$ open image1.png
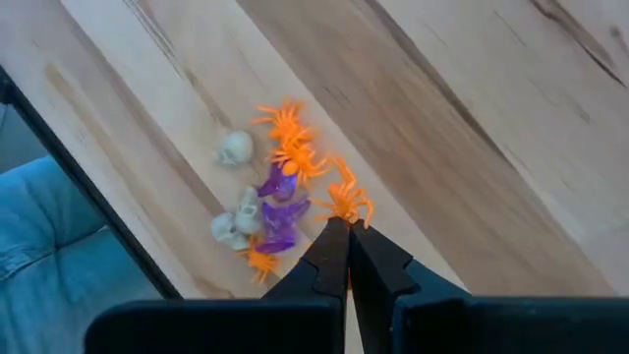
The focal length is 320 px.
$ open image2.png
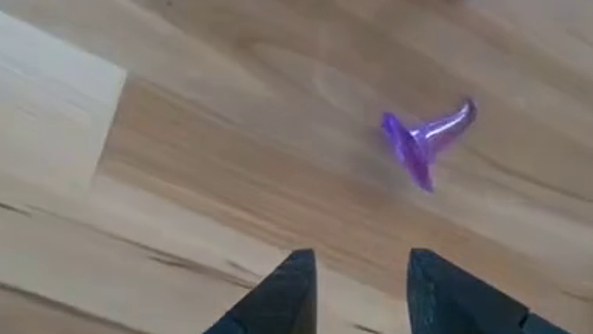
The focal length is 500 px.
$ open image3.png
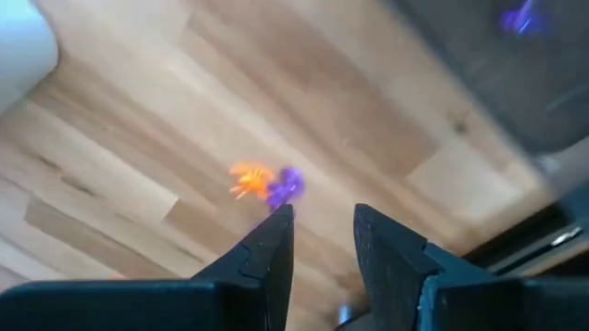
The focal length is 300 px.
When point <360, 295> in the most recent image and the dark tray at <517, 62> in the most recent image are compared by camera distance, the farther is point <360, 295> in the most recent image.
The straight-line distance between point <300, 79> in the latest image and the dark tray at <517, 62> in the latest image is 4.8 inches.
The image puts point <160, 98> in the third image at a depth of 8.0 inches.
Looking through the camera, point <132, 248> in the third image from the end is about 9.6 inches away.
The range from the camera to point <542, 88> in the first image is 4.0 inches.
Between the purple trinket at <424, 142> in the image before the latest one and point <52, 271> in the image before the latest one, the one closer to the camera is the purple trinket at <424, 142> in the image before the latest one.
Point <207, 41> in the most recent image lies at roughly 7.1 inches from the camera.
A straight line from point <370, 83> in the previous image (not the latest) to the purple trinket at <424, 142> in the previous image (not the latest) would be 0.8 inches long.
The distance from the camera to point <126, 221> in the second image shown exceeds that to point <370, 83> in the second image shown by 1.1 inches.
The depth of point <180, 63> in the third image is 7.5 inches.
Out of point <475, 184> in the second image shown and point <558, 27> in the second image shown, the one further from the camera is point <475, 184> in the second image shown.
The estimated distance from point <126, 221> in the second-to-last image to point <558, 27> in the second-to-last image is 4.9 inches.
